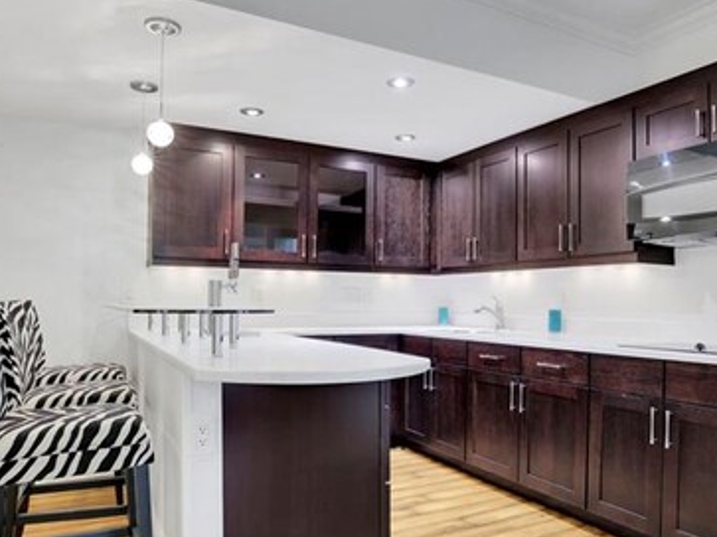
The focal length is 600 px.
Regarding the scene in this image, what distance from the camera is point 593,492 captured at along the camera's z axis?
2749 mm

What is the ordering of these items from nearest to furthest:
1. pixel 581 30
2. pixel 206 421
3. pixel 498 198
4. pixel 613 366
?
pixel 206 421, pixel 613 366, pixel 581 30, pixel 498 198

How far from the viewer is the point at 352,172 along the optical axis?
15.4 ft

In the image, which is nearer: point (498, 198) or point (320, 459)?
point (320, 459)

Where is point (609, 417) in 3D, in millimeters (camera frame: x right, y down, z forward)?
(1173, 697, 2698)

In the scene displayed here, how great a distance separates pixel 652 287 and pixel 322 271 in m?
2.39

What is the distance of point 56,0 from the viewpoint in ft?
8.05

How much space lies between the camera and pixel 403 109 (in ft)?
12.0

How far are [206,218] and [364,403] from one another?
2375 millimetres

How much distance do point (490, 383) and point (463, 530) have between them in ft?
3.07

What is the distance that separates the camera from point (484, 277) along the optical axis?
4.73 metres

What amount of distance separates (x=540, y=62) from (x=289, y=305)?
8.28 ft

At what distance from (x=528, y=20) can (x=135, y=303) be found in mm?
2954

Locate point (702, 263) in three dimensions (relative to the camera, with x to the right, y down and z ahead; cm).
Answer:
(181, -2, 305)

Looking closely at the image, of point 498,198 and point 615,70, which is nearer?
point 615,70

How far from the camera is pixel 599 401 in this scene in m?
2.75

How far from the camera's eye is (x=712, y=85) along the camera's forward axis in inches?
110

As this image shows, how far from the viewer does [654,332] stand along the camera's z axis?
3.27m

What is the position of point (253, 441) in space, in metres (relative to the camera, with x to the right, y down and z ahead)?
(-0.35, 0.59, 2.06)

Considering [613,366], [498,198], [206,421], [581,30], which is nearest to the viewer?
[206,421]

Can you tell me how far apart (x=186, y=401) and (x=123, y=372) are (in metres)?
1.60

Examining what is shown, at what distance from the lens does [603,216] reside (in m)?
3.31

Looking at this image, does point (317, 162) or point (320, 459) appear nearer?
point (320, 459)
